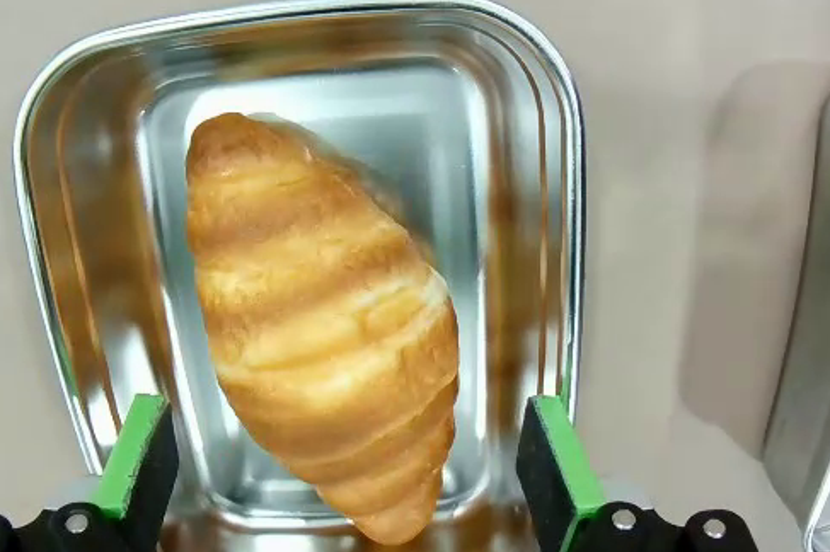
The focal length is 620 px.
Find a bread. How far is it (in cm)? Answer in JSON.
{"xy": [331, 322], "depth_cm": 14.4}
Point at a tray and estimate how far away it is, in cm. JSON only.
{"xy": [437, 89], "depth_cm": 17.0}
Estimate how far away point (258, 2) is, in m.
0.171
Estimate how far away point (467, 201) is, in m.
0.181
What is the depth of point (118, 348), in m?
0.169
